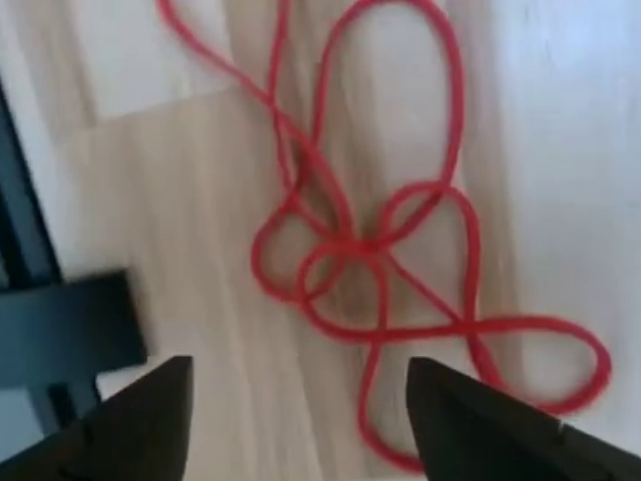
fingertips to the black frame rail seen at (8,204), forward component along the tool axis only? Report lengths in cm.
2.9 centimetres

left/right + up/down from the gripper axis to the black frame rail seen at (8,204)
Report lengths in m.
left by 0.069 metres, up by 0.030 metres

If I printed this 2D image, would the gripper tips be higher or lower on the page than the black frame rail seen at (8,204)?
lower

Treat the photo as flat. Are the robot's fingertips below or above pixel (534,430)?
above

